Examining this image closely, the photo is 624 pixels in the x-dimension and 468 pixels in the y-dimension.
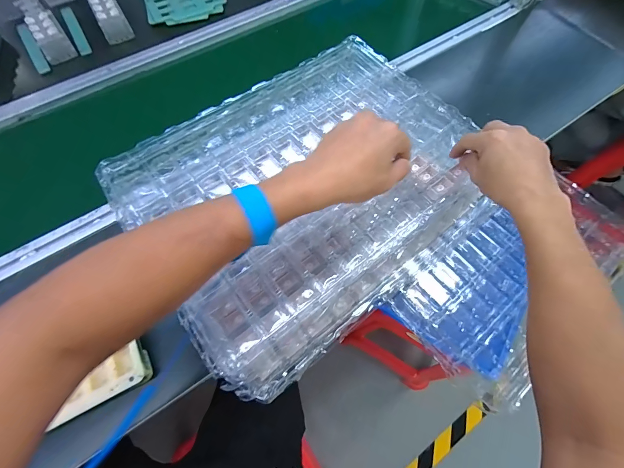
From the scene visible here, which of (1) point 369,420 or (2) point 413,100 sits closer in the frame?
(2) point 413,100

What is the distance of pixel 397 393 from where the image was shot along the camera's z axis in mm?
1054

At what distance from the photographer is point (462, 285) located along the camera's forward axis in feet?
2.000

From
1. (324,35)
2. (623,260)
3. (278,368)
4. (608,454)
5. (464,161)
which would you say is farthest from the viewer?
(324,35)

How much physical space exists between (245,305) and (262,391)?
4.54 inches

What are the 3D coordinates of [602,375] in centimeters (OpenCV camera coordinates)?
(21.6, 10.5, 21.5)

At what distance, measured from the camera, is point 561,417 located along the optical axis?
230 millimetres

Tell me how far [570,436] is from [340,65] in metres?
0.587

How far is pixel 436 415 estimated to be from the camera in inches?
39.73

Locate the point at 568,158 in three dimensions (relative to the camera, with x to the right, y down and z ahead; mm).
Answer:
(1095, -322, 1236)

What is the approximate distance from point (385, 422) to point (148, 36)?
1.363 meters

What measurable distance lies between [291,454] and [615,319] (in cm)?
47.7

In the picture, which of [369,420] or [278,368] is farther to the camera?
[369,420]

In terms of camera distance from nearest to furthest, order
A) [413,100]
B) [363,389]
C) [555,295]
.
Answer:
1. [555,295]
2. [413,100]
3. [363,389]

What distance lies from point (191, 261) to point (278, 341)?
21.1 centimetres

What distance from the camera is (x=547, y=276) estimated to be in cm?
27.0

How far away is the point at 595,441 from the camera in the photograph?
0.669 ft

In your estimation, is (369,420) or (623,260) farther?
(369,420)

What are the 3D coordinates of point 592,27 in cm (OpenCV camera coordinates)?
(76.2, -56.1, 78.5)

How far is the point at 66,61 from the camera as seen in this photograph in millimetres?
654

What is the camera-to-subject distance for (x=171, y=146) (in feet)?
1.476

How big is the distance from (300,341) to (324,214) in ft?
0.618

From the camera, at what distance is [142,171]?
441mm
